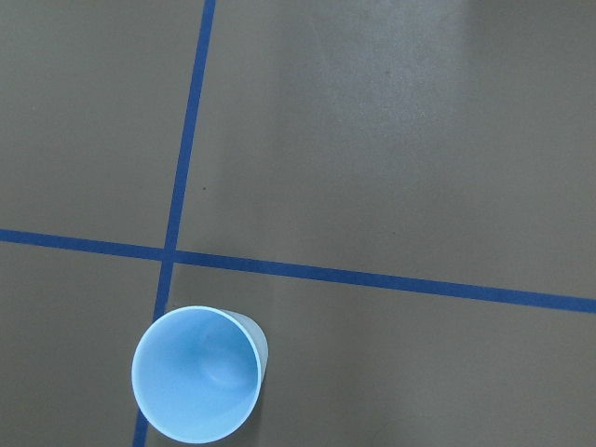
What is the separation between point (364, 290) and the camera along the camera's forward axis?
0.325 metres

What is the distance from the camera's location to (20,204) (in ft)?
1.190

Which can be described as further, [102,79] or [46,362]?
[102,79]

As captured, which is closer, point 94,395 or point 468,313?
point 468,313

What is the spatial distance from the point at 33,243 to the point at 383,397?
308 millimetres

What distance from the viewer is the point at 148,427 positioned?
33.2 cm

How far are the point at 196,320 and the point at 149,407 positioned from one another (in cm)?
6.8

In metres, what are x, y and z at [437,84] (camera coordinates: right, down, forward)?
(0.109, -0.108, 0.337)

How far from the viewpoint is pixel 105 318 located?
0.344 m

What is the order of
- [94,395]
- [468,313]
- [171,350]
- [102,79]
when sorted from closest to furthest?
[171,350], [468,313], [94,395], [102,79]

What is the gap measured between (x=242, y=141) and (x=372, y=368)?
0.203 m

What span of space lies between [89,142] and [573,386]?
1.372ft

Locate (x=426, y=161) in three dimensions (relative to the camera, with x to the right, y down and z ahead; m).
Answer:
(0.098, -0.047, 0.331)

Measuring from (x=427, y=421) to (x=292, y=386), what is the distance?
0.101m

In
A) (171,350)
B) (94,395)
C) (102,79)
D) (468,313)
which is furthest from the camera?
(102,79)

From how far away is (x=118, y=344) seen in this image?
13.41 inches

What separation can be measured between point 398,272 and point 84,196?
262 millimetres

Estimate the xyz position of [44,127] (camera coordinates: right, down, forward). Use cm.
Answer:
(-21.8, -8.2, 36.8)

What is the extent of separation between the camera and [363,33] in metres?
0.348

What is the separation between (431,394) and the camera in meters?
0.312

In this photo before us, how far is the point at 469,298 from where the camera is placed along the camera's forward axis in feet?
1.038

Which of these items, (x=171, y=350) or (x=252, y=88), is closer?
(x=171, y=350)

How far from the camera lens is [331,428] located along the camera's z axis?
31.7 cm
